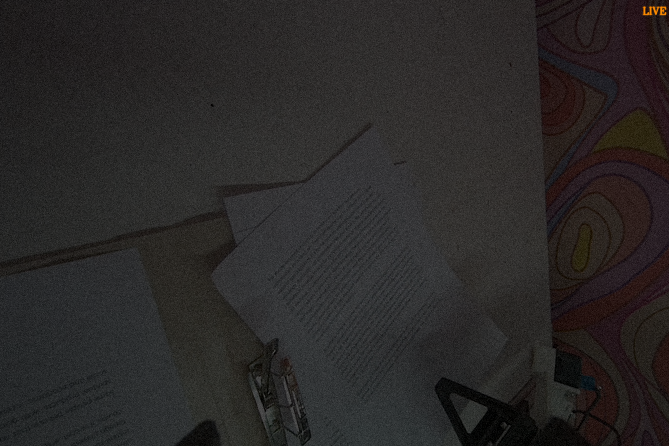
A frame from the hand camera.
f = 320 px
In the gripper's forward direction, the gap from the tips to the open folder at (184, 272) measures 13.2 centimetres.
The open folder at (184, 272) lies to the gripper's left.
